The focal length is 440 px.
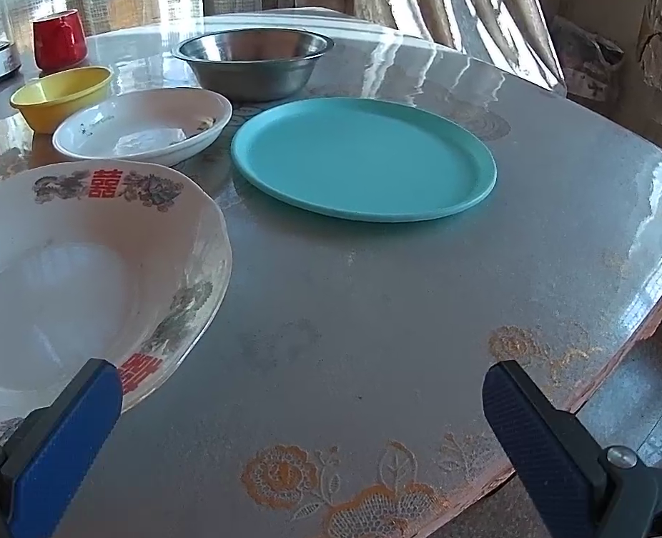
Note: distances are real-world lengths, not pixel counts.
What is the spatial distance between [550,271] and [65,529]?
0.281 metres

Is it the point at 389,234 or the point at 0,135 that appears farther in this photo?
the point at 0,135

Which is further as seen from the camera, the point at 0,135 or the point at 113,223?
the point at 0,135

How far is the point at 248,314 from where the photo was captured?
211 mm

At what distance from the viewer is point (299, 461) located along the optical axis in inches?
6.19

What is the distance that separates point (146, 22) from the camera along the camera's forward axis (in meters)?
0.966

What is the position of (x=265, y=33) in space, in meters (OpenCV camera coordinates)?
(-0.075, -0.277, 0.463)

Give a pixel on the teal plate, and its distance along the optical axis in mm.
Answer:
[364,161], 331 mm

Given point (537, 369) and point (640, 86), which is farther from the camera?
point (640, 86)

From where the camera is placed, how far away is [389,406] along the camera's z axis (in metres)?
0.178

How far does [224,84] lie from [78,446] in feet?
1.266

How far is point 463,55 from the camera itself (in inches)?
25.49

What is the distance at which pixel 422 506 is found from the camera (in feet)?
0.477

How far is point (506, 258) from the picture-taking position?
10.09 inches

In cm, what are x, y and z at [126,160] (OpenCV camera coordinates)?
(-13.6, -7.1, 26.4)

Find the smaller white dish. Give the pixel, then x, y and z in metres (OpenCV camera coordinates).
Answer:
[143, 125], at (-0.171, -0.129, 0.360)

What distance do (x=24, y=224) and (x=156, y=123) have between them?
0.594ft

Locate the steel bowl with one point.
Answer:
(253, 60)

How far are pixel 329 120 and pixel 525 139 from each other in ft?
0.655

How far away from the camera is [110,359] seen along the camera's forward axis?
16.9cm
